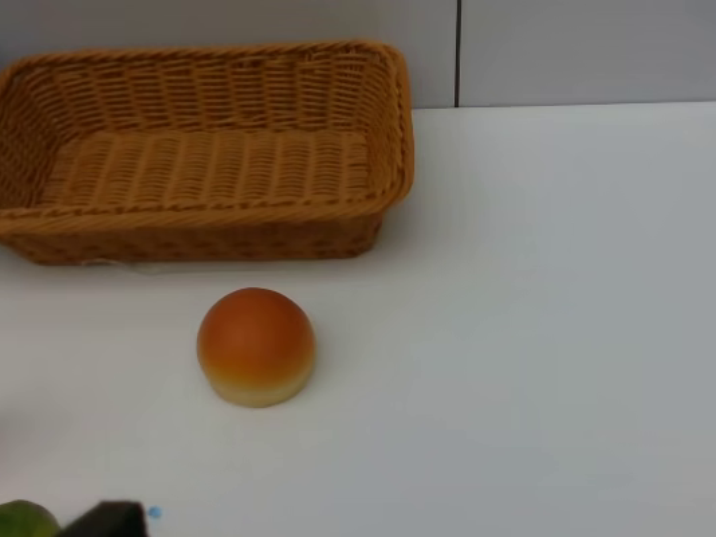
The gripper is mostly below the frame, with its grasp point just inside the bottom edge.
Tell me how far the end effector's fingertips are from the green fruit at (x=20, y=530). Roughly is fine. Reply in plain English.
12 inches.

